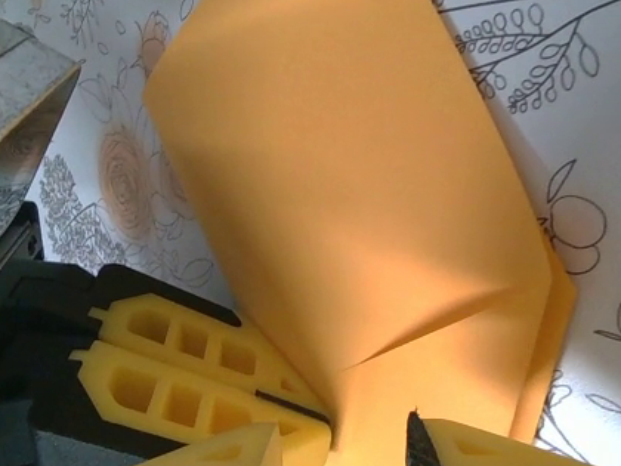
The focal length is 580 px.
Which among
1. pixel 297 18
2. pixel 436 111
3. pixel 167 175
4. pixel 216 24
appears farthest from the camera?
pixel 167 175

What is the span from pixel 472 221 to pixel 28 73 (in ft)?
0.27

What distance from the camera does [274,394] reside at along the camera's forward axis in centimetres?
14.6

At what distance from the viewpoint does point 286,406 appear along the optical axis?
0.476 feet

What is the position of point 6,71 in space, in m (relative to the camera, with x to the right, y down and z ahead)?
(-0.048, -0.026, 0.094)

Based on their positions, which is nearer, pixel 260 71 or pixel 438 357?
pixel 438 357

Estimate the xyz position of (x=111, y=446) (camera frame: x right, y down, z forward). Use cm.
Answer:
(-3.8, 4.1, 11.4)

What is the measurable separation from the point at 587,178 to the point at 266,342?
98mm

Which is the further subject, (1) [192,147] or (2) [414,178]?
(1) [192,147]

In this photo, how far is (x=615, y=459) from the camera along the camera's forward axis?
9.6cm

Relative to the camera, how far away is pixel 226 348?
153 millimetres

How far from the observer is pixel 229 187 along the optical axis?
16.0 centimetres

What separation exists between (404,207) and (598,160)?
0.133ft

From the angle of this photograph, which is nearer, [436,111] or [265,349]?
[436,111]

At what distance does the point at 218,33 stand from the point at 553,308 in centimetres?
10.6

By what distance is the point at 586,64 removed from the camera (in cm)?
8.6

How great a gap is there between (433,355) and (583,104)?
2.33 inches

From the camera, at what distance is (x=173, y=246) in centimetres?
19.3

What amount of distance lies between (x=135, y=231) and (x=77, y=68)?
0.365 ft

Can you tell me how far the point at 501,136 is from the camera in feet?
0.33

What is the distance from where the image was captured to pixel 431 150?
0.11 meters

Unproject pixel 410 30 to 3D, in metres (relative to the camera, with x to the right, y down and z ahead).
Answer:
(0.019, -0.038, 0.108)

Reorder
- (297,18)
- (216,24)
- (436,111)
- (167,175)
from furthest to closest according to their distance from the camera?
(167,175)
(216,24)
(297,18)
(436,111)
